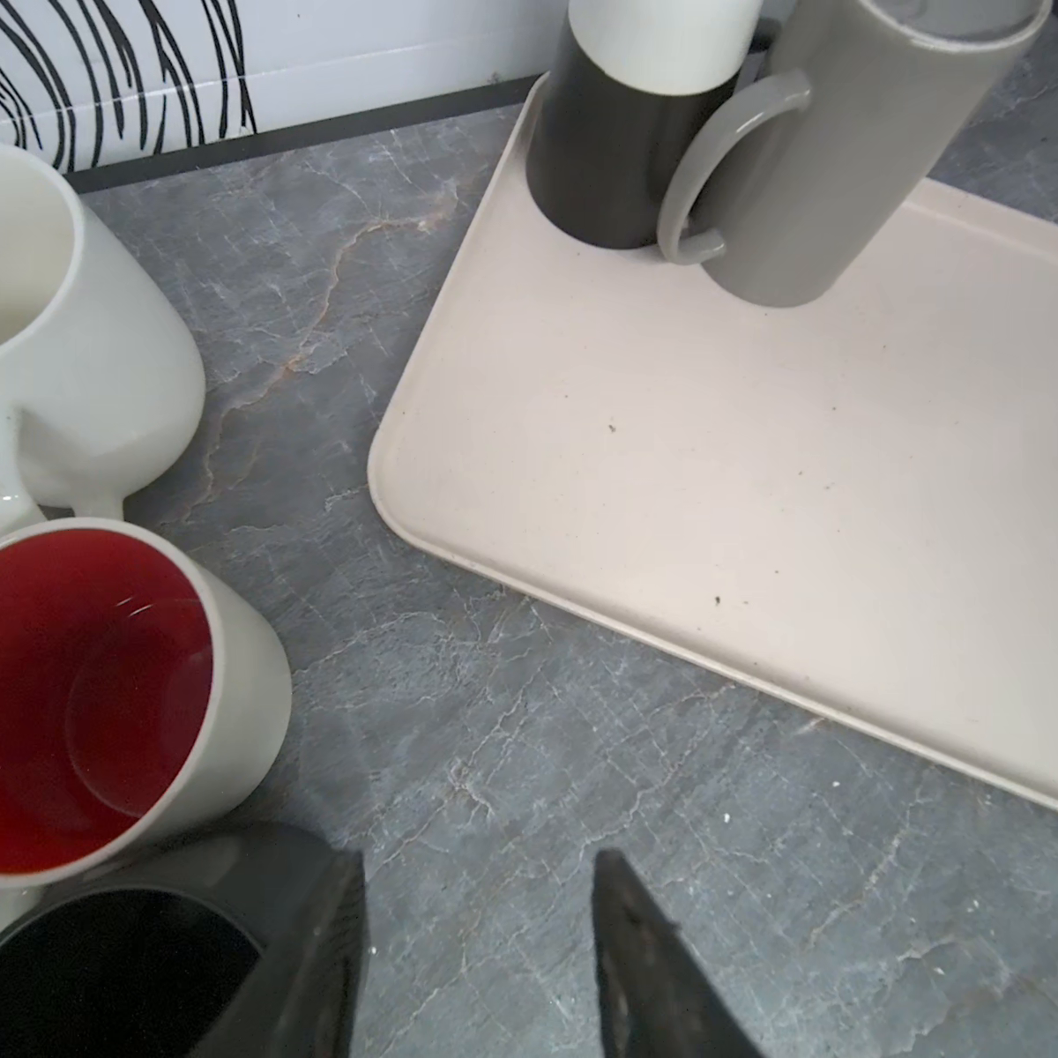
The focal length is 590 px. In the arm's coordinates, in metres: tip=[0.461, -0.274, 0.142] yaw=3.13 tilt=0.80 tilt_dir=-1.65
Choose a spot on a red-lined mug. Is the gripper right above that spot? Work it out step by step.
Red-lined mug: pixel (50, 695)
Going straight down, the gripper lands at: (449, 811)
Gap right in the image ≈ -0.135 m
Gap up in the image ≈ 0.037 m
Image right, in the arm's axes = (cos(yaw), sin(yaw)) = (cos(3.13), sin(3.13)) = (-1.000, 0.012)
Image up, in the arm's axes = (-sin(yaw), cos(yaw)) = (-0.012, -1.000)
Move = gap right × image right + gap up × image up = -0.135 × (-1.000, 0.012) + 0.037 × (-0.012, -1.000) = (0.135, -0.039) m
Target = tip + move = (0.461, -0.274) + (0.135, -0.039) = (0.596, -0.313) m
Distance to move = √(0.135² + (-0.039)²) = 0.141 m
Lined up (within 0.02 m)? 0.141 ≥ 0.02, so no
